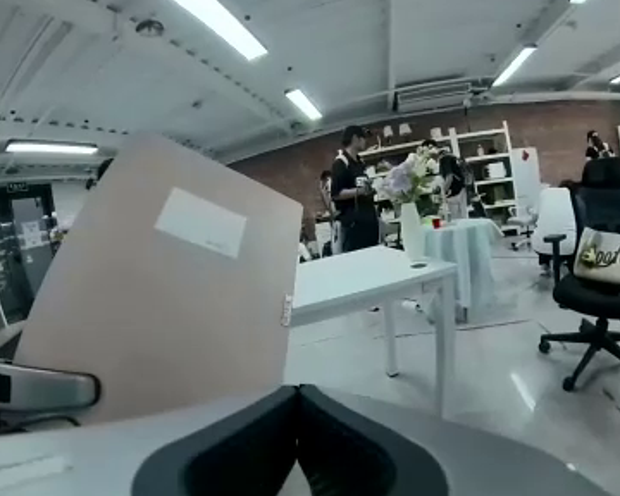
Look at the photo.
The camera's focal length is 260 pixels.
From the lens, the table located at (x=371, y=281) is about 2.6 ft away.
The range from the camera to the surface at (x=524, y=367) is 3.7 ft.
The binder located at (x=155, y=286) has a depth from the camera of 0.7 ft.
